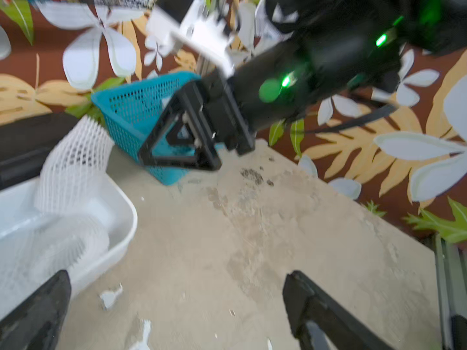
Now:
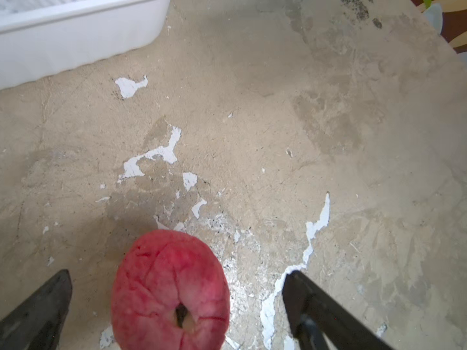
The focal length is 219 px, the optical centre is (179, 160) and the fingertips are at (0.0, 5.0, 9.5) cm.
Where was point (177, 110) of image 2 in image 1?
[146, 305]
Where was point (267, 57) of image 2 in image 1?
[202, 236]
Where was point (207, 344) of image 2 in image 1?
out of view
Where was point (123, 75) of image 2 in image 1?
[105, 288]
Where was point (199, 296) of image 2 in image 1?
out of view
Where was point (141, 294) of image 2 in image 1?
out of view
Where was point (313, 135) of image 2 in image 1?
[247, 289]
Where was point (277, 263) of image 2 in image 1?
out of view
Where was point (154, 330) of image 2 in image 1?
out of view
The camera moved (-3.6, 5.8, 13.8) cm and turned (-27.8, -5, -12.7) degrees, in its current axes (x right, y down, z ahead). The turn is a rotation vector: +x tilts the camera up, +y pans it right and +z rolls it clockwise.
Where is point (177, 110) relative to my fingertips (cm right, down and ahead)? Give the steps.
Match in image 1: (146, 305)
Lens distortion: small, but non-square pixels can throw off triangulation
Estimated depth ≈ 20.6 cm
Right of the camera ≈ -0.2 cm
Down from the camera ≈ -4.4 cm
Offset = (right, down, depth) - fingertips = (-0.2, -4.4, 20.6) - (0.0, 5.0, 9.5) = (-0.2, -9.4, 11.1) cm
Between the fingers? no
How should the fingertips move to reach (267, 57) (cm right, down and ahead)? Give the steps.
Match in image 1: (202, 236)
Lens distortion: small, but non-square pixels can throw off triangulation
Estimated depth ≈ 25.8 cm
Right of the camera ≈ 10.4 cm
Down from the camera ≈ -11.4 cm
Offset = (right, down, depth) - fingertips = (10.4, -11.4, 25.8) - (0.0, 5.0, 9.5) = (10.4, -16.4, 16.3) cm
Between the fingers? no
